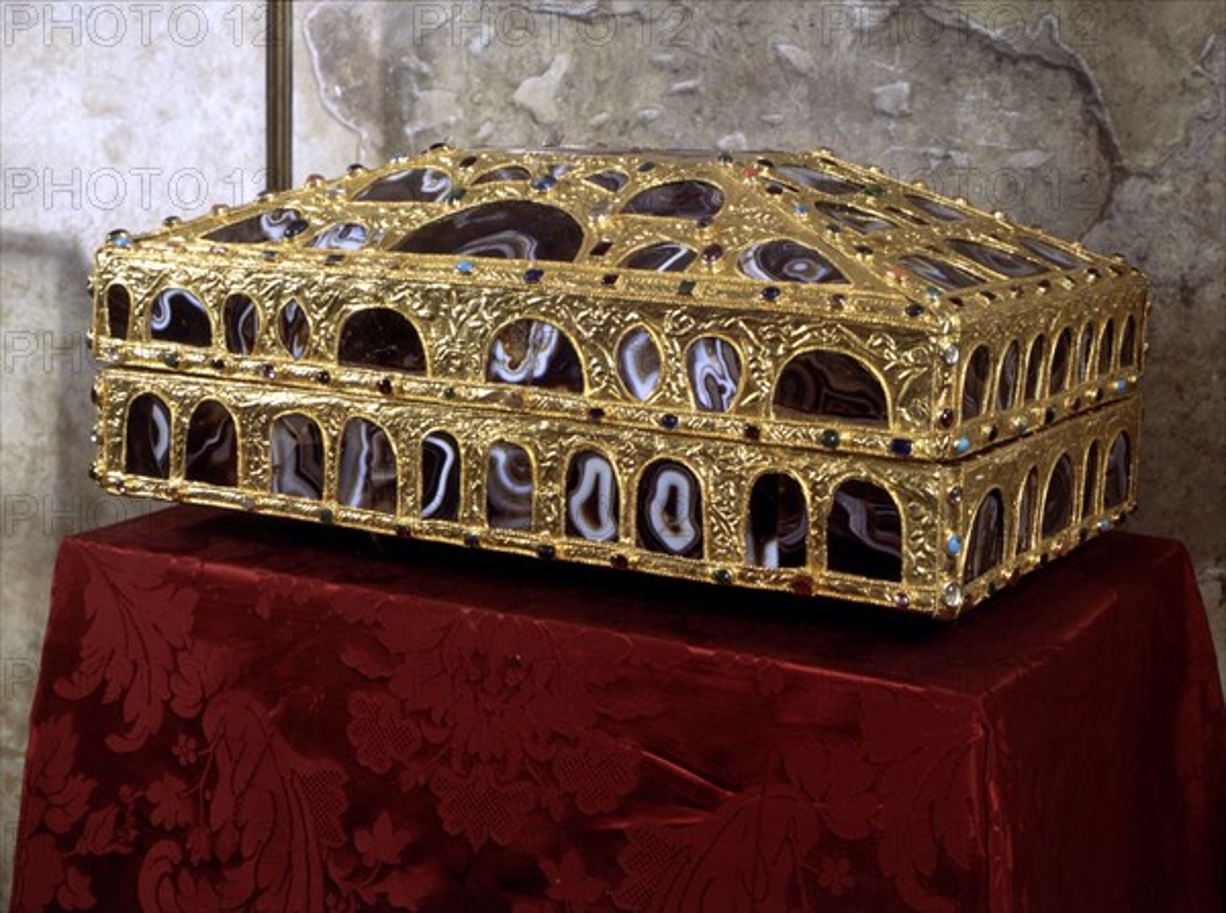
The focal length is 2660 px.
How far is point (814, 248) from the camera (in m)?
1.161
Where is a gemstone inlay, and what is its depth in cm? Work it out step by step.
Pixel: (671, 511)
Edge pixels: (663, 460), (679, 556)
Span in the image = sqrt((679 - 663)^2 + (556 - 460)^2) = 97 px
Real span: about 4.3 cm
Depth = focal length * real span / span in the image = 2660 * 4.3 / 97 = 117.9 cm
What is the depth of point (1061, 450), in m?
1.221
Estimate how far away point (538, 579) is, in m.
1.250
